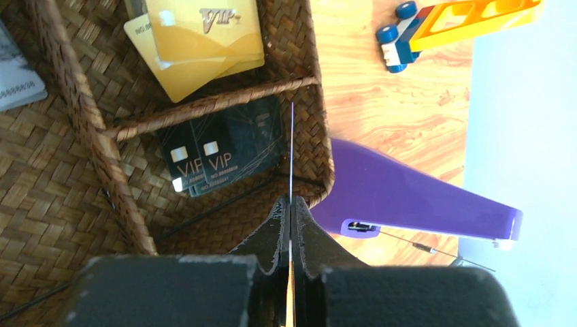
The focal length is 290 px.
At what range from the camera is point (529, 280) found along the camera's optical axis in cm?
72.7

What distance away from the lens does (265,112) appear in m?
0.26

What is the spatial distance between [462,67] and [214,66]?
62.1cm

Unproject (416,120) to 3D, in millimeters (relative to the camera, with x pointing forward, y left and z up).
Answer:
(521, -218, 82)

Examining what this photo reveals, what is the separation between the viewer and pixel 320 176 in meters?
0.26

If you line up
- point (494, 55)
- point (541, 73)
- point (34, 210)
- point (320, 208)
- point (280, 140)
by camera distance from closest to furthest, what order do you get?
point (34, 210) → point (280, 140) → point (320, 208) → point (541, 73) → point (494, 55)

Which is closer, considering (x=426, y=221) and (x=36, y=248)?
(x=36, y=248)

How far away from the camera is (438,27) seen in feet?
1.20

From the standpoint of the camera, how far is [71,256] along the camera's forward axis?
19.4cm

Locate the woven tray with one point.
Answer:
[81,122]

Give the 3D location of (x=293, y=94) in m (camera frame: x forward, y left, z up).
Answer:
(0.253, 0.000, 0.062)

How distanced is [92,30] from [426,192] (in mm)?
275

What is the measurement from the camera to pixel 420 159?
55.5 centimetres

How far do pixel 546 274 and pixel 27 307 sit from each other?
0.94m

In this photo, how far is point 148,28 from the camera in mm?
182

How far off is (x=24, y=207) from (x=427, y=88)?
56.6 centimetres

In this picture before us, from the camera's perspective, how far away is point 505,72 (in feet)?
2.20

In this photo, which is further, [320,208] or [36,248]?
[320,208]
